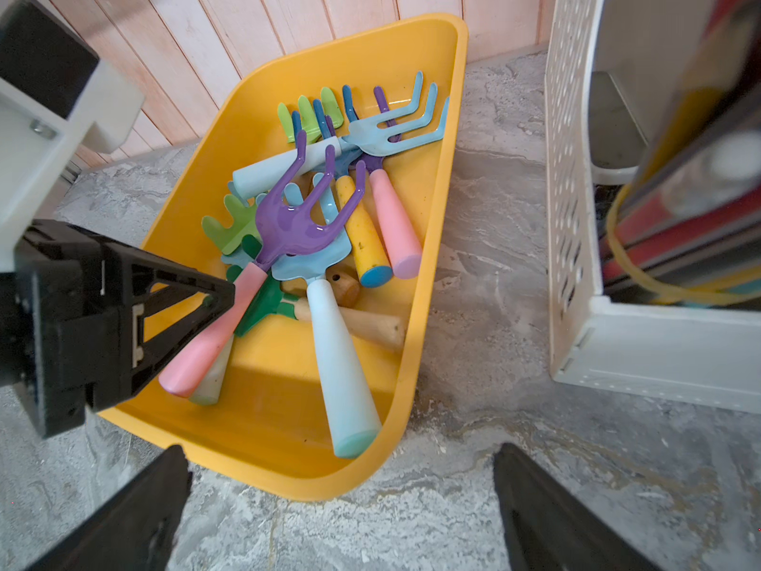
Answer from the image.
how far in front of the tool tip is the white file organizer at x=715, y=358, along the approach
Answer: 1.3 in
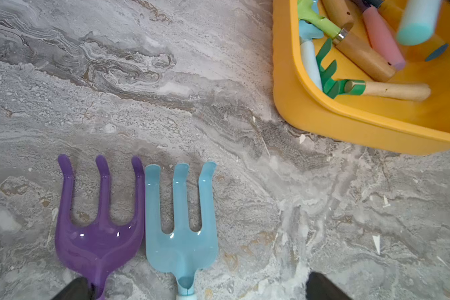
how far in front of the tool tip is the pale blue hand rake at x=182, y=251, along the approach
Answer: 3.0 in
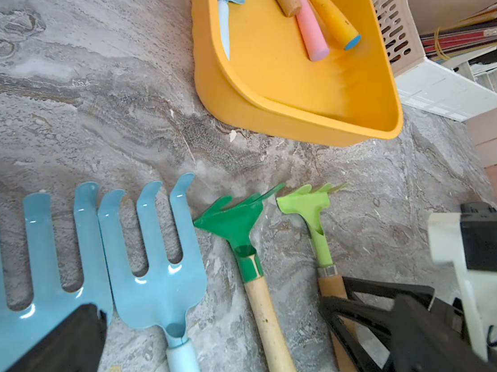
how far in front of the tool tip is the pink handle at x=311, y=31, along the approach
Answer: 13.2 in
